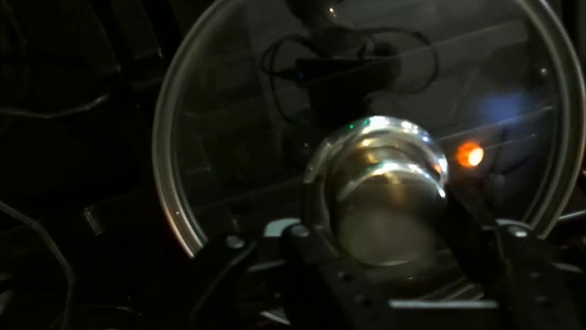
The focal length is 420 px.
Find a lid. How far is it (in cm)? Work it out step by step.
Position in the image: (340, 40)
Edges: (157, 110), (583, 87)
Size in the image = √((583 − 157)² + (110 − 87)²) = 427 px
Actual size ≈ 17.4 cm
Depth = focal length × actual size / size in the image = 420 × 17.4 / 427 = 17.1 cm
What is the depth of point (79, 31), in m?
0.201
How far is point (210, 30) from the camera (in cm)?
16.3
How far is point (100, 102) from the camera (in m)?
0.189
